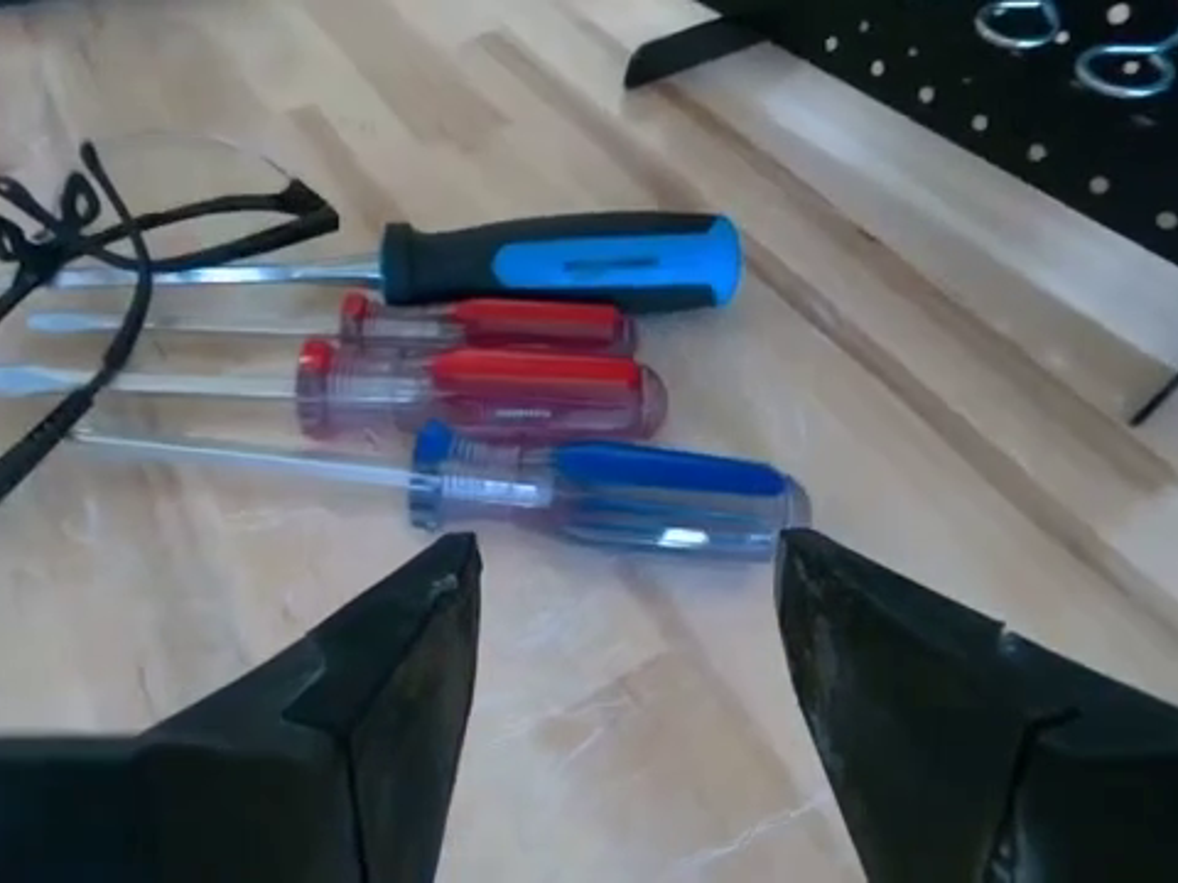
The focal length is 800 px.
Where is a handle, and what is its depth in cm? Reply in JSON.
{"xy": [649, 261], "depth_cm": 26.1}
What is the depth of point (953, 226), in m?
0.328
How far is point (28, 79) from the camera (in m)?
0.370
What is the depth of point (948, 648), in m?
0.072
